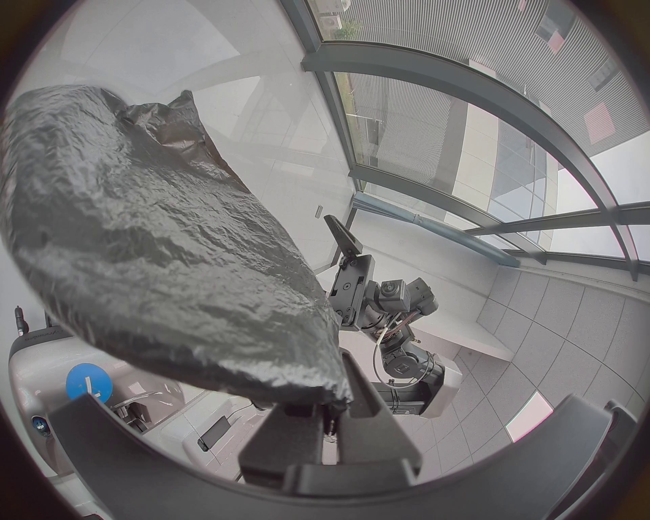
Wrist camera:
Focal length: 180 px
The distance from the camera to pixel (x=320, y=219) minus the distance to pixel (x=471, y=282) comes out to -0.8 meters.
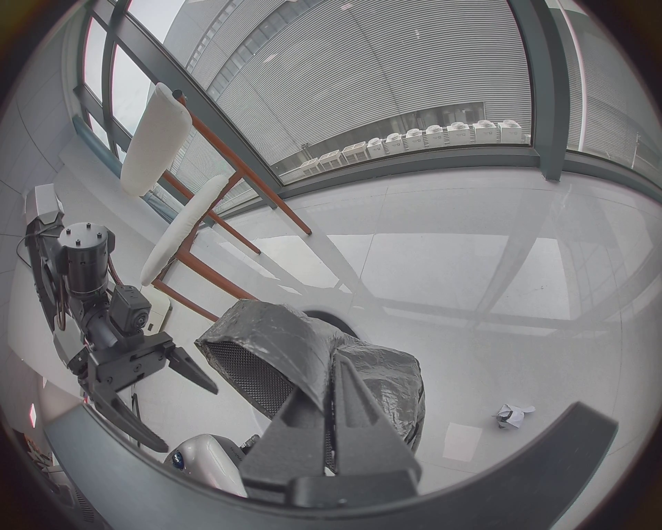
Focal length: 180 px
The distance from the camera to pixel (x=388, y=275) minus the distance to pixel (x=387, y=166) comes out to -0.2 meters.
